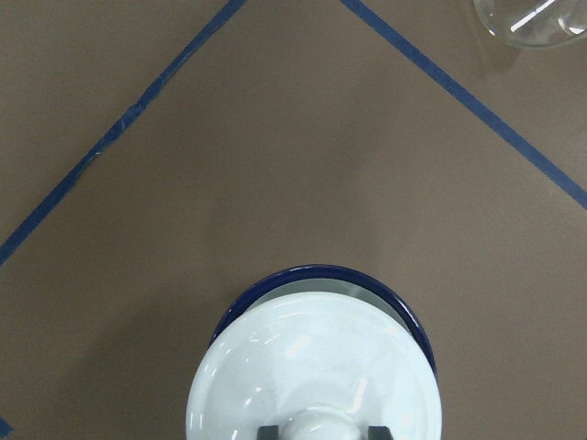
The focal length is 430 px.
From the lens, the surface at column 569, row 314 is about 29.5 cm away.
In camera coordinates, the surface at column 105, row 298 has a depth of 29.8 cm.
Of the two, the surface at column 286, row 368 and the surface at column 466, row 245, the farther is the surface at column 466, row 245.
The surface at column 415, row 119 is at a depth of 30.4 cm.
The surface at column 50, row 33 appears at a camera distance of 31.2 cm.
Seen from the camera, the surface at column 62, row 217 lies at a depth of 30.2 cm.
